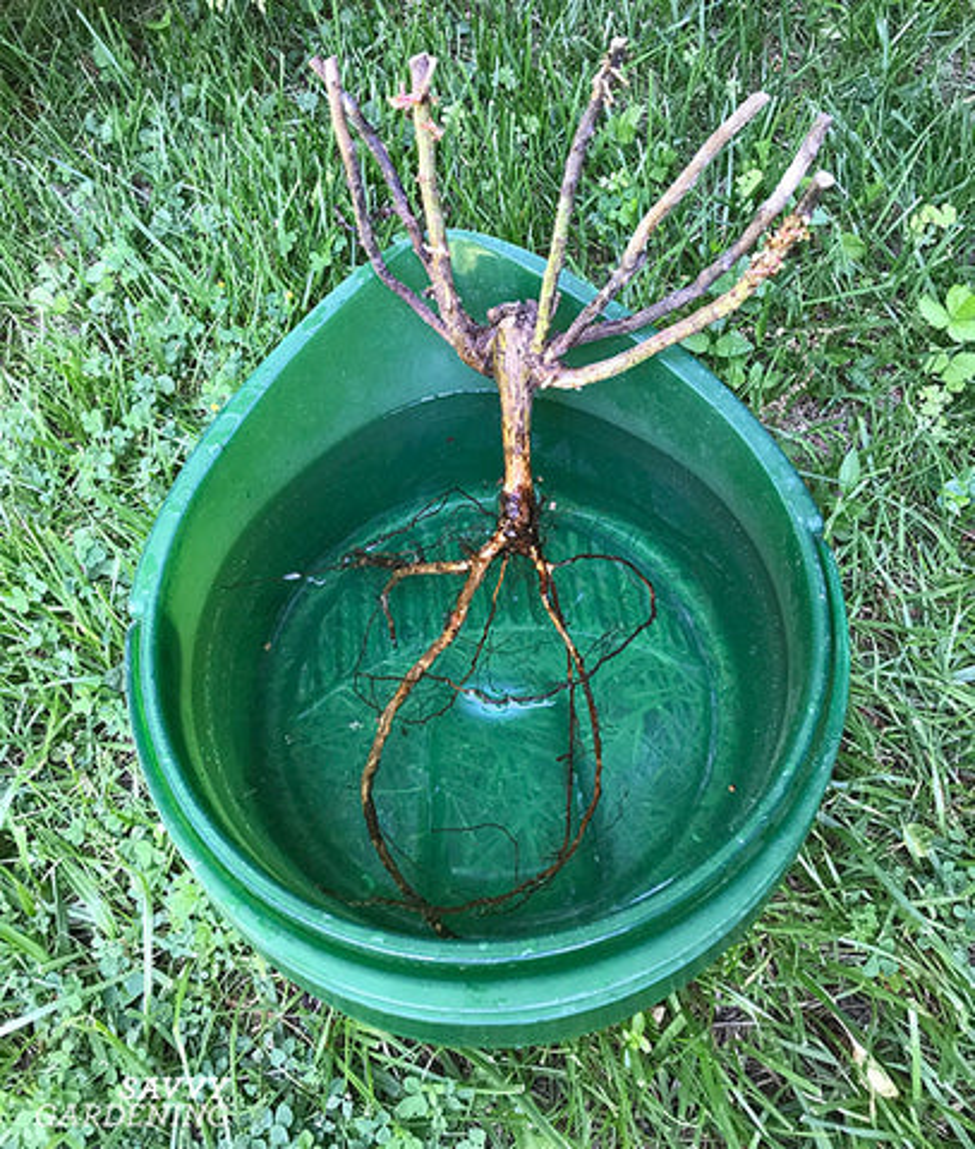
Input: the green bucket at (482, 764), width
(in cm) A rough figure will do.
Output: 31 centimetres
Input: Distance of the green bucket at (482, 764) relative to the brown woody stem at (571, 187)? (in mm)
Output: 273 millimetres
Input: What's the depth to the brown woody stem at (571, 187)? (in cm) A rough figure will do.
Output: 60 centimetres
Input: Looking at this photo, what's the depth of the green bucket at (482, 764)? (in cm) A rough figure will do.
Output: 75 centimetres
